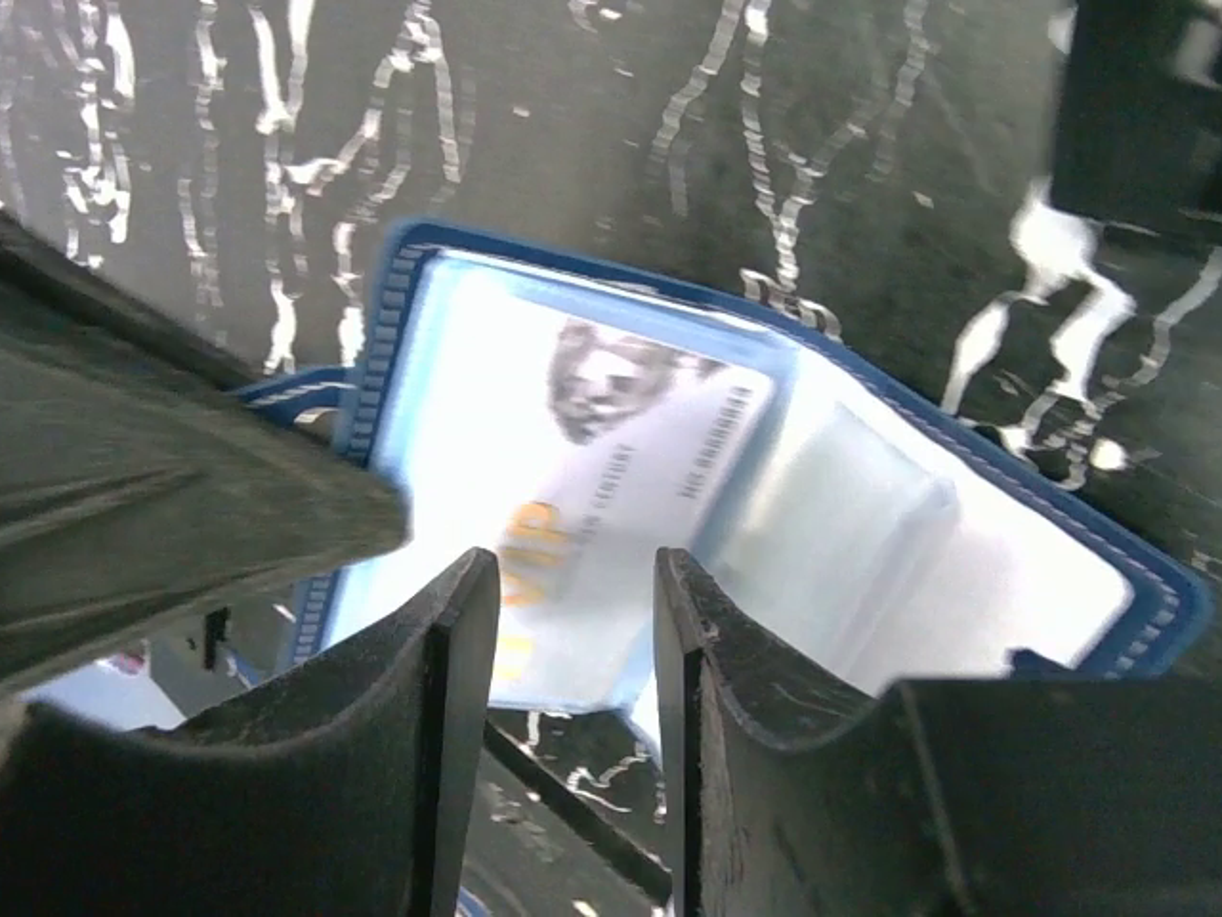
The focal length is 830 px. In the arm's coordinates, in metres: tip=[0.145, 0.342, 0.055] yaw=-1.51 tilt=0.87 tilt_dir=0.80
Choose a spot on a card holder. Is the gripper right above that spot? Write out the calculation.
Card holder: pixel (604, 415)
Spot straight below the gripper: (616, 543)
Error right in the image ≈ 0.002 m
Error up in the image ≈ 0.026 m
Image right, in the arm's axes = (cos(yaw), sin(yaw)) = (cos(-1.51), sin(-1.51)) = (0.061, -0.998)
Image up, in the arm's axes = (-sin(yaw), cos(yaw)) = (0.998, 0.061)
Move = error right × image right + error up × image up = 0.002 × (0.061, -0.998) + 0.026 × (0.998, 0.061) = (0.026, 0.000) m
Goal = tip + move = (0.145, 0.342) + (0.026, 0.000) = (0.171, 0.342) m
Distance to move = √(0.026² + 0.000²) = 0.026 m
Lined up (within 0.02 m)? 0.026 ≥ 0.02, so no
